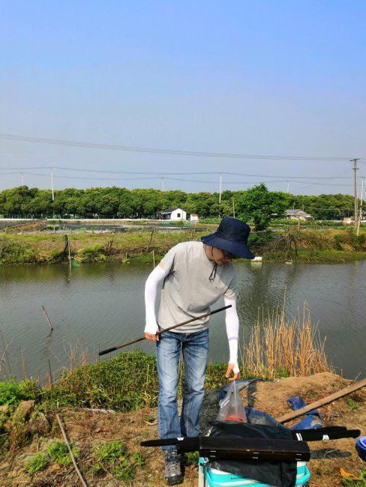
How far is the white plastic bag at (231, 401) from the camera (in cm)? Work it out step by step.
Edges: (233, 380), (233, 422)
Real size ≈ 26.7 cm
Size in pixels = 422 - 380 = 42 px
Focal length ≈ 380 px
Depth = focal length × real size / size in pixels = 380 × 26.7 / 42 = 241.6 cm
